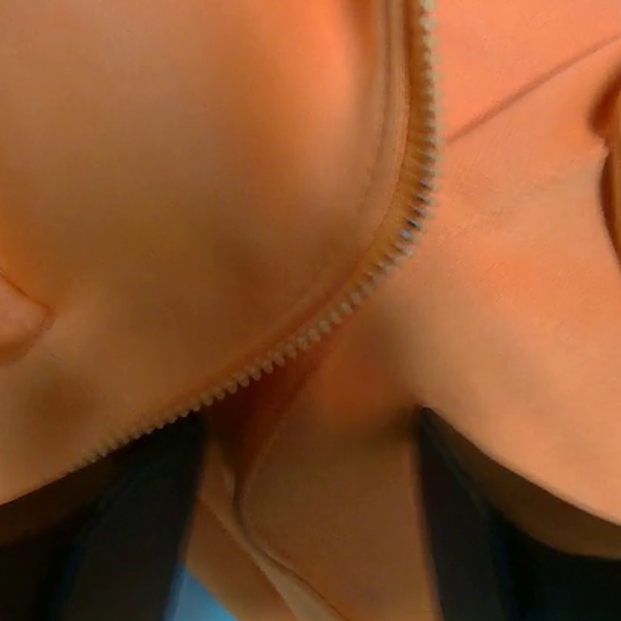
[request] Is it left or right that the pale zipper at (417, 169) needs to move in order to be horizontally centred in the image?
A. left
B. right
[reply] A.
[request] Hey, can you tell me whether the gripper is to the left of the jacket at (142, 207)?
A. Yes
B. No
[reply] B.
